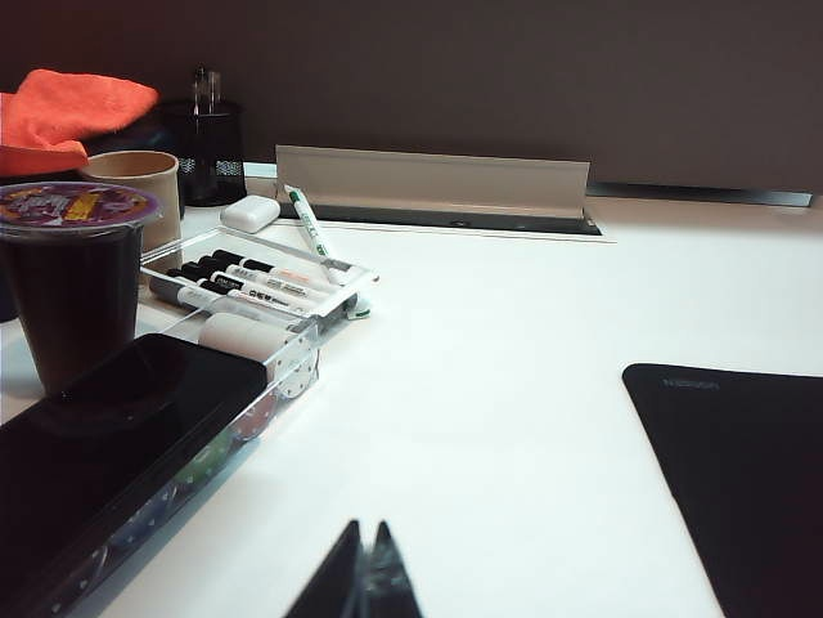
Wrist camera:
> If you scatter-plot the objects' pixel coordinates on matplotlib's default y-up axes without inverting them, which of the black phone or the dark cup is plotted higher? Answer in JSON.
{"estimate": "the black phone"}
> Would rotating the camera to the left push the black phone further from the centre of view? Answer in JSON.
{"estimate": "no"}
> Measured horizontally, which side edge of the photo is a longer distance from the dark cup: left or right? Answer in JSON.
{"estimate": "right"}
